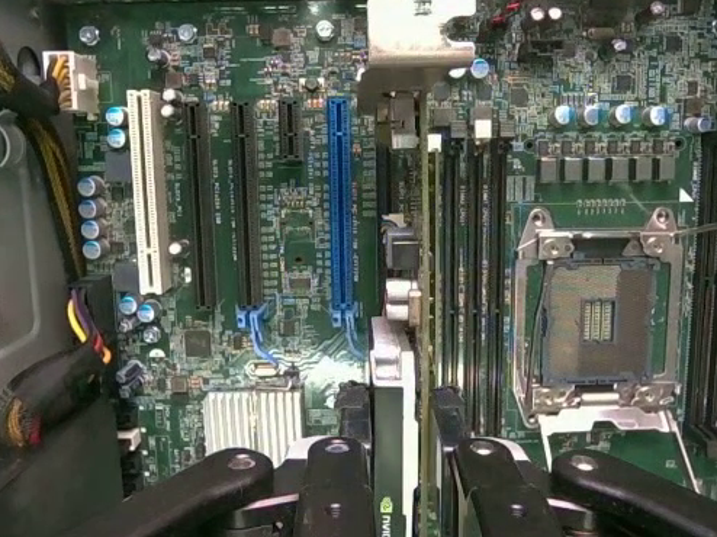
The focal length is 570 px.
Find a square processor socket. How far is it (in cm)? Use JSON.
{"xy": [605, 311], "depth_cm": 26.0}
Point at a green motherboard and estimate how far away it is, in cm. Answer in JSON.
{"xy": [279, 311], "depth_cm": 25.9}
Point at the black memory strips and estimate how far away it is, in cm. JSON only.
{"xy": [475, 253], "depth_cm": 25.6}
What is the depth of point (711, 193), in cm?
25.1
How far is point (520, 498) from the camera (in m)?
0.088
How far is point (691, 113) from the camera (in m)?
0.249
